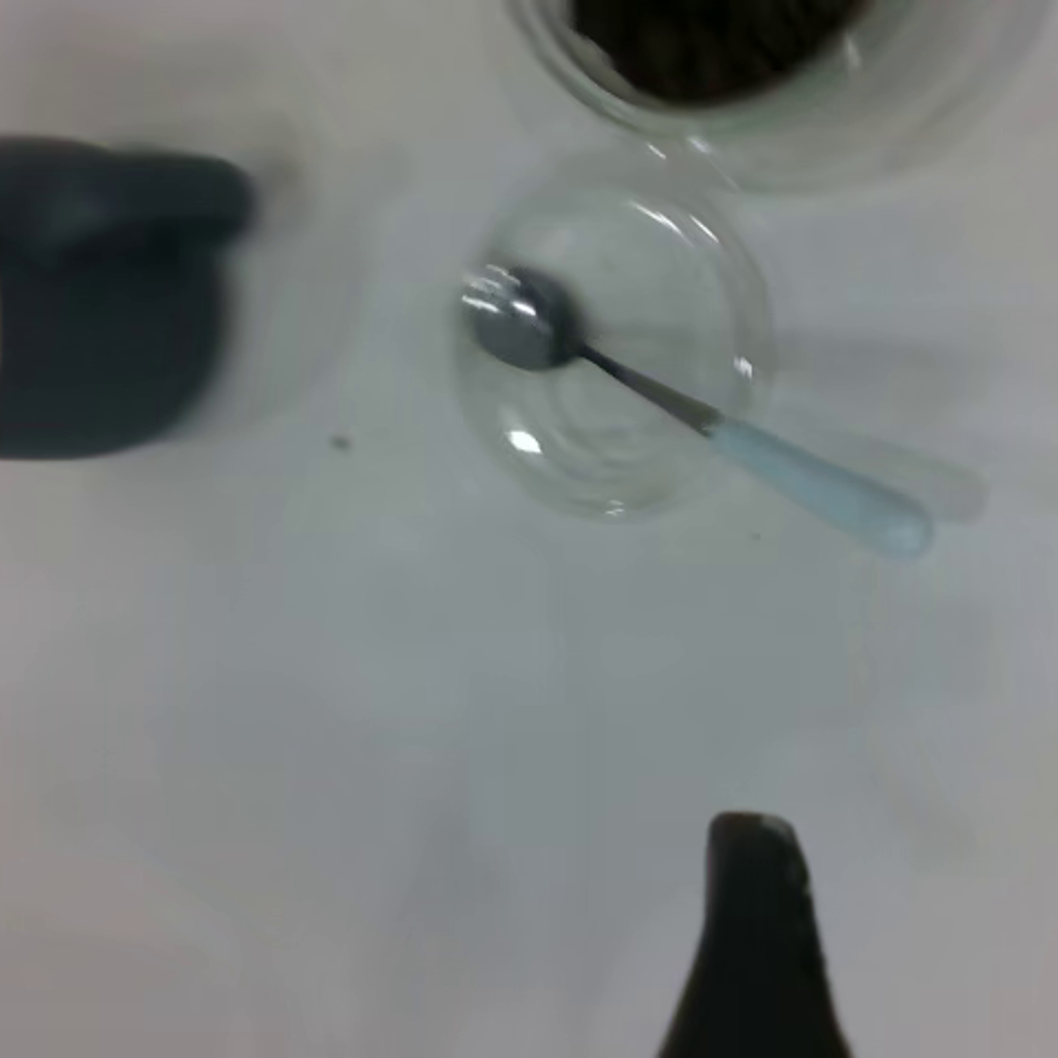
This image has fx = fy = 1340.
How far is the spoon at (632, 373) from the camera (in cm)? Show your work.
Actual size ≈ 13.9 cm
Edges: (466, 288), (933, 527)
Size in pixels = √((933 − 466)² + (527 − 288)²) = 525 px
Depth = focal length × actual size / size in pixels = 1340 × 13.9 / 525 = 35.5 cm
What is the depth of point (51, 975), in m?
0.505
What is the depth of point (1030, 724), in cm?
32.0
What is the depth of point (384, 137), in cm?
36.9
